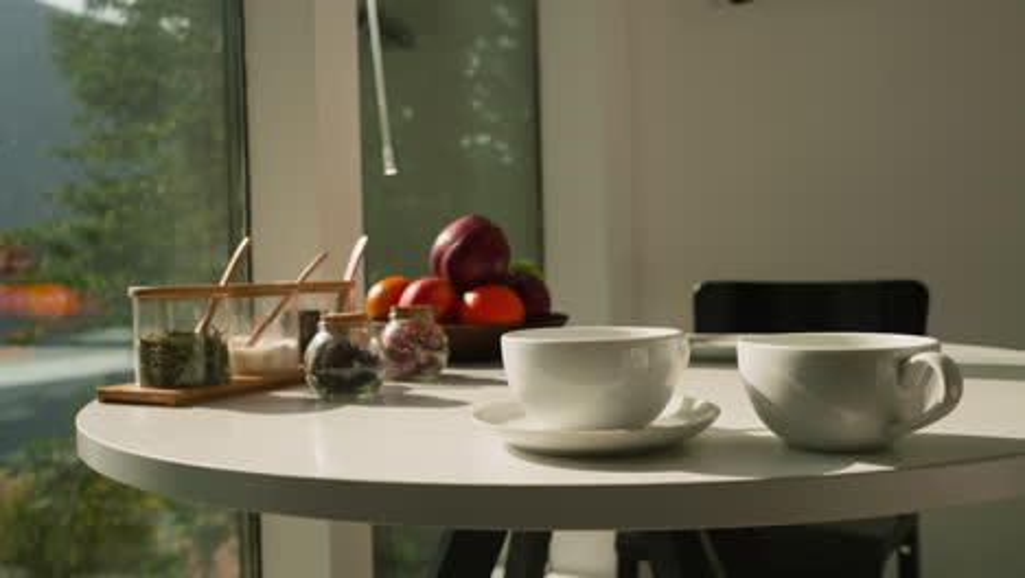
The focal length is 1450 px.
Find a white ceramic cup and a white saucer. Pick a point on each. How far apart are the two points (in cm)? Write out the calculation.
White ceramic cup: at (846, 386), depth ≈ 90.0 cm
White saucer: at (596, 438), depth ≈ 91.3 cm
Offset across the image ≈ 15.8 cm
Depth offset = 91.3 − 90.0 = 1.3 cm
Distance = √(offset across the image² + depth offset²) = √(15.8² + 1.3²) = 15.9 cm
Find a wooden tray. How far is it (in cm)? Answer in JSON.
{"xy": [196, 392], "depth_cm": 119.3}
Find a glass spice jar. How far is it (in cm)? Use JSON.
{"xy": [180, 336], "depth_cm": 123.4}
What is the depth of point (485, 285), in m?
1.481
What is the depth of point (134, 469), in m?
0.971
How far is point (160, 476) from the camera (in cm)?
94.8
